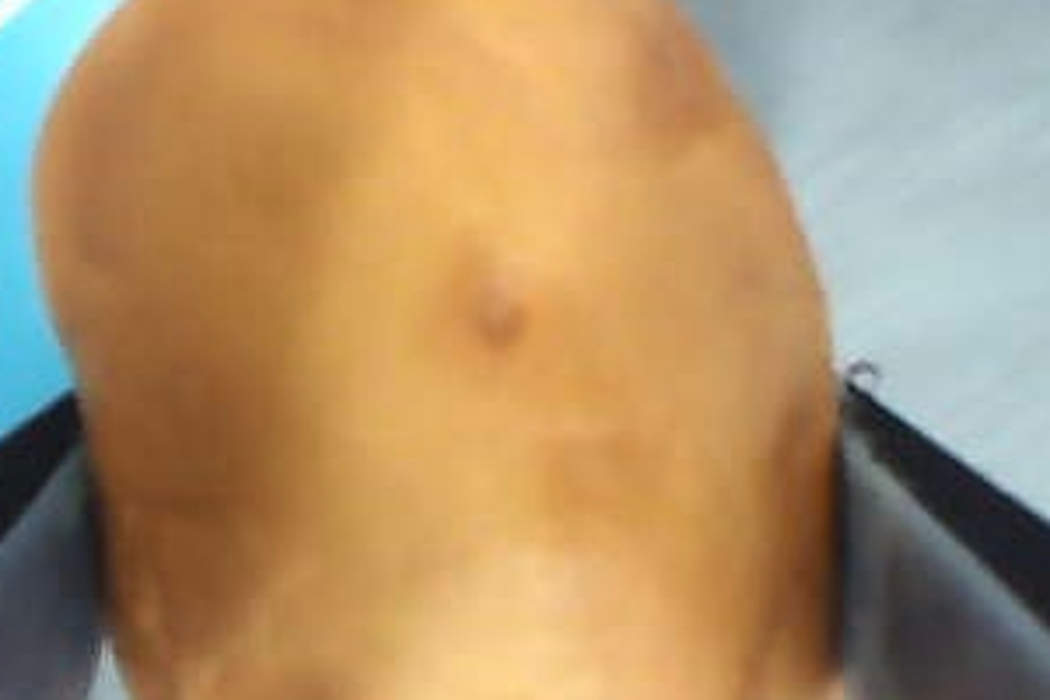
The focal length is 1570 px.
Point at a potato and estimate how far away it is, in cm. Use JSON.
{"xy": [439, 299], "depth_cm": 9.9}
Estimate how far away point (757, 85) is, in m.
0.294
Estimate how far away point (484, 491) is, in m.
0.096
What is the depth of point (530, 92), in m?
0.105
